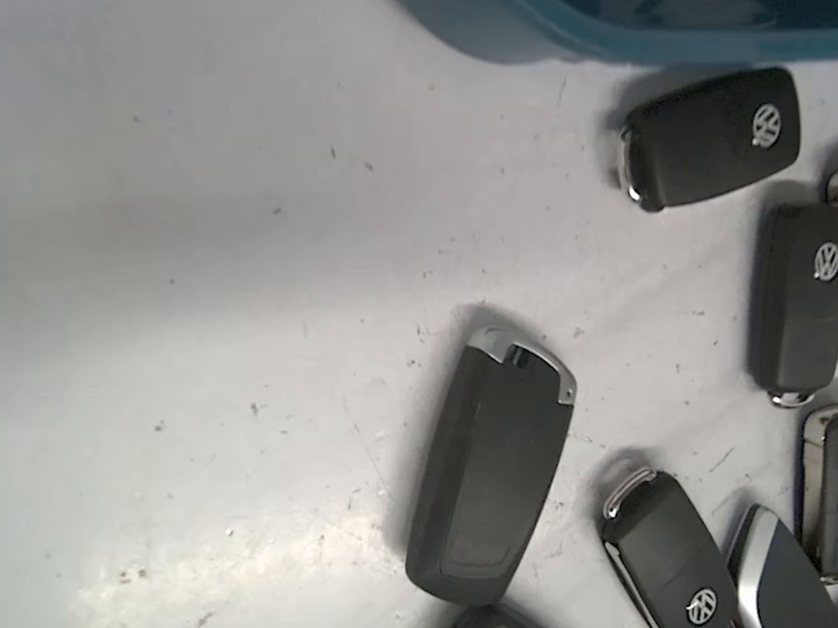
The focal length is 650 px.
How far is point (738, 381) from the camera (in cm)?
24.6
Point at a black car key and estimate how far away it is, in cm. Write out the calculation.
Pixel: (506, 417)
Edge pixels: (445, 599), (530, 344)
Size in the image = sqrt((530 - 445)**2 + (599 - 344)**2) = 269 px
Actual size ~ 7.5 cm
Distance = focal length * actual size / size in the image = 650 * 7.5 / 269 = 18.1 cm
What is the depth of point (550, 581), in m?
0.226
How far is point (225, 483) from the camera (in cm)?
17.8
